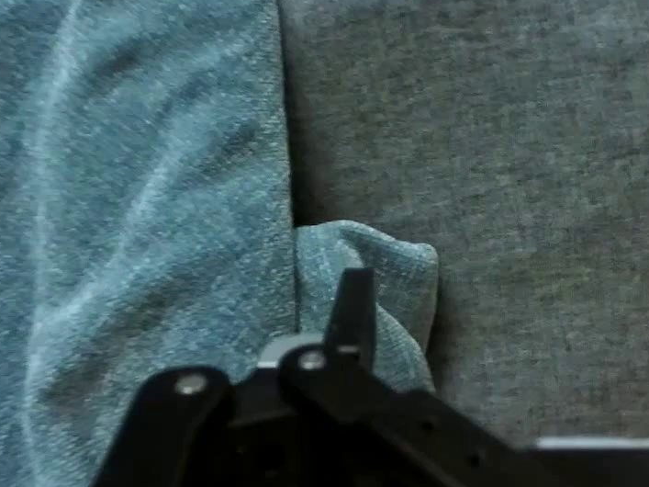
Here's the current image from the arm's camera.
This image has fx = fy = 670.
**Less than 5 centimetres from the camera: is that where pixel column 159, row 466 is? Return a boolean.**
false

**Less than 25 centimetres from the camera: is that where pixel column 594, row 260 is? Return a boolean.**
false

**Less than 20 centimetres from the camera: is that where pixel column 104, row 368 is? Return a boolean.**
false

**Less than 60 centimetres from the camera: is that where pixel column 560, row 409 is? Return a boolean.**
true

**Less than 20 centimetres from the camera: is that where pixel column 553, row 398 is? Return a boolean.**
false

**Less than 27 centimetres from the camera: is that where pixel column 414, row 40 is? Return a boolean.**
false

